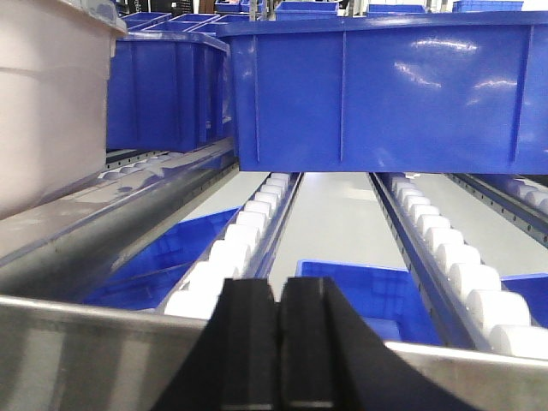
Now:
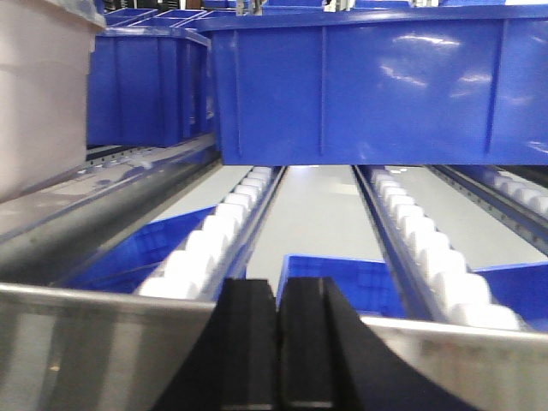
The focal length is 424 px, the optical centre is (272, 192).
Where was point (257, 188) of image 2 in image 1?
[276, 196]
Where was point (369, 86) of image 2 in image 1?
[390, 92]
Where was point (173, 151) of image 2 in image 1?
[192, 157]
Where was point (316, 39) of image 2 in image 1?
[336, 44]
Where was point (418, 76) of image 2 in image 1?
[440, 82]
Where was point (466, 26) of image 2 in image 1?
[491, 31]
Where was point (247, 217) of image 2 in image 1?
[268, 225]
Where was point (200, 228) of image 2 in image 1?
[222, 237]
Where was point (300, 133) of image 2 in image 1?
[318, 139]
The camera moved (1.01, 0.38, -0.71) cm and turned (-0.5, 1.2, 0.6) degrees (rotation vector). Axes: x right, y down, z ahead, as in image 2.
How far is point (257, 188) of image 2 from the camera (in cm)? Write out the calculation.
Match in image 1: (276, 196)
Lens distortion: small
Without the rotation = (276, 196) rotated by (0.5, -1.2, -0.6) degrees = (267, 192)
Shift in x = 267 − 257 = 10 px
Pixels from centre = 267 − 272 = -5 px
Depth = (focal length × move right − pixels from centre × move ahead) / shift = (424 × 1.01 − (-5) × (-0.71)) / 10 = (428.24 − 3.55) / 10 = 424.69 / 10 = 42.5 cm
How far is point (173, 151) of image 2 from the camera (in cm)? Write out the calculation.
Match in image 1: (192, 157)
Lens distortion: small
Without the rotation = (192, 157) rotated by (0.5, -1.2, -0.6) degrees = (182, 154)
Shift in x = 182 − 173 = 9 px, too small to triangulate
Depth ≈ 45.4 cm
